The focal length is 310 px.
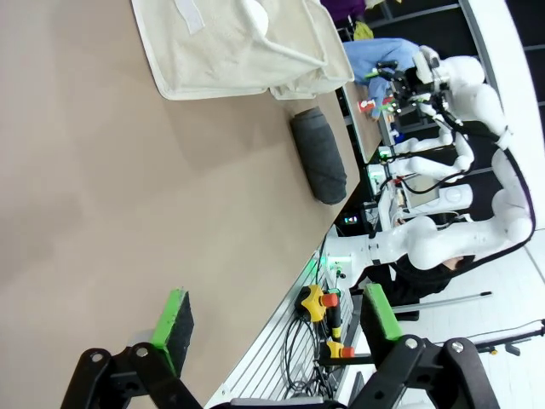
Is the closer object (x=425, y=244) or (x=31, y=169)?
(x=31, y=169)

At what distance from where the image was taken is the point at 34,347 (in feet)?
0.524

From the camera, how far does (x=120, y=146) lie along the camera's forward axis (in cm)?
26.8

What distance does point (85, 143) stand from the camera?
9.18 inches

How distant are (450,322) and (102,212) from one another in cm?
317.1

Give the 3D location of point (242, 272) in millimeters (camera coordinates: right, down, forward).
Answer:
(-40, 84, 404)

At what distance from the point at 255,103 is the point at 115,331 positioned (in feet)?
1.404

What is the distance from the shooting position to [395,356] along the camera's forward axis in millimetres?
85

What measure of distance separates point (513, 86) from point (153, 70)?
14.358 feet

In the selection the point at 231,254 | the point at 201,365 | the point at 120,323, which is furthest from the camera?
the point at 231,254

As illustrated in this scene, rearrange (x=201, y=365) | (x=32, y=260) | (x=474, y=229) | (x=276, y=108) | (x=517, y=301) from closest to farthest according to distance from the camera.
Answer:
(x=32, y=260)
(x=201, y=365)
(x=276, y=108)
(x=474, y=229)
(x=517, y=301)

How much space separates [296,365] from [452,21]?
462.6cm

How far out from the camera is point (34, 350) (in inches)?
6.26

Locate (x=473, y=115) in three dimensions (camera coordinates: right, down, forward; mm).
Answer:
(501, -233, 627)

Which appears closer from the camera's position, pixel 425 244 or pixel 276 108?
pixel 276 108

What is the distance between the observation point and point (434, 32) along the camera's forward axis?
11.190ft

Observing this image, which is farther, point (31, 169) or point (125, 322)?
point (125, 322)

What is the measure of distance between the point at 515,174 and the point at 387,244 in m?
0.480

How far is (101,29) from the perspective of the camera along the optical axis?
9.99 inches

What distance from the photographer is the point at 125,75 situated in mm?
281

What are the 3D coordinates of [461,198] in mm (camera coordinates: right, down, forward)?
(2563, -151, 3644)

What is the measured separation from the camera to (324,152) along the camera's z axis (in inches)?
24.50

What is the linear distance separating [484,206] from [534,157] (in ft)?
3.603
